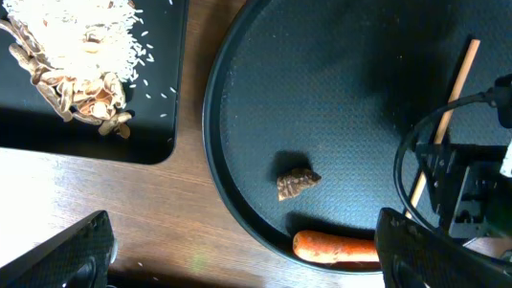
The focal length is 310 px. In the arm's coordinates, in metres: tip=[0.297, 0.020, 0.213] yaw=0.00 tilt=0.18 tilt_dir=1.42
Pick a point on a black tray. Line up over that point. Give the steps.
Black tray: pixel (2, 116)
Spot straight below the gripper: (239, 90)
Gap right in the picture ≈ -0.237 m
Gap up in the picture ≈ -0.027 m
Picture right, in the arm's axes = (cos(yaw), sin(yaw)) = (cos(0.00), sin(0.00)) = (1.000, 0.000)
Picture up, in the arm's axes = (-sin(yaw), cos(yaw)) = (0.000, 1.000)
Move = gap right × picture right + gap up × picture up = -0.237 × (1.000, 0.000) + (-0.027) × (0.000, 1.000) = (-0.237, -0.027) m
Target = tip + move = (0.297, 0.020) + (-0.237, -0.027) = (0.060, -0.007) m
Length of the move = √((-0.237)² + (-0.027)²) = 0.239 m
Lined up before moving (within 0.02 m)? 0.239 ≥ 0.02, so no
